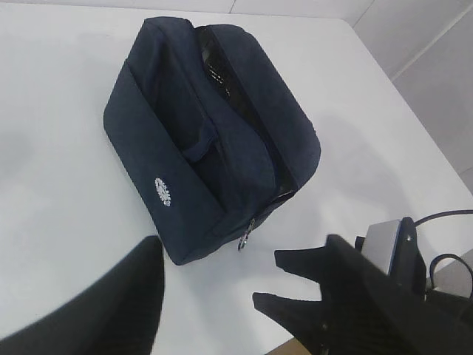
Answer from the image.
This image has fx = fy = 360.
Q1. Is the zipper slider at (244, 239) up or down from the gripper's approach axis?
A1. down

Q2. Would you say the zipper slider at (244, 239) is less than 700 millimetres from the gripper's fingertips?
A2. yes

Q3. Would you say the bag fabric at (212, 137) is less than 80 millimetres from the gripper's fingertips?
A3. no

